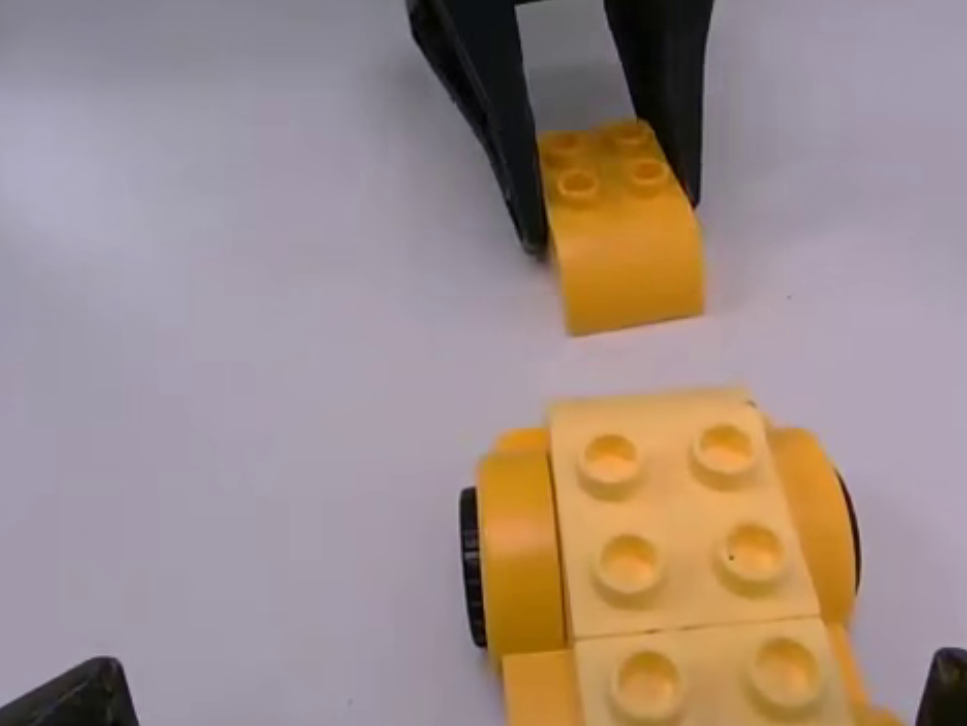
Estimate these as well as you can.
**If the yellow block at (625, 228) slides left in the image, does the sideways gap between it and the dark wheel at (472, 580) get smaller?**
yes

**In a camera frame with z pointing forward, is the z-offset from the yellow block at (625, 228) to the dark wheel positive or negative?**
negative

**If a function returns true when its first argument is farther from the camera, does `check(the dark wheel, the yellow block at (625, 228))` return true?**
no

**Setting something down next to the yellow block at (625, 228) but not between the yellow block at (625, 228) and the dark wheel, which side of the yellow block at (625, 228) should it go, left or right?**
right

